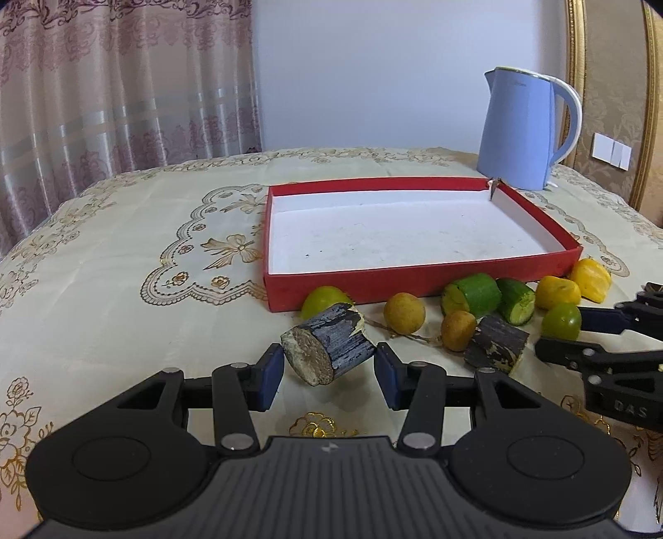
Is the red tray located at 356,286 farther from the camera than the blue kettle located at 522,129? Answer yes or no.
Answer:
No.
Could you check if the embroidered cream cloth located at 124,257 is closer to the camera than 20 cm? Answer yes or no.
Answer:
No.
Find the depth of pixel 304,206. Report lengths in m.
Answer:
0.366 m.
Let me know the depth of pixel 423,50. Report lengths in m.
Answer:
0.889 m.
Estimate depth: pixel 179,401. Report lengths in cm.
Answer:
7.9 cm.
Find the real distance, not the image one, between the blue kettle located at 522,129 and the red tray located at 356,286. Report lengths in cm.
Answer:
47.3 cm.
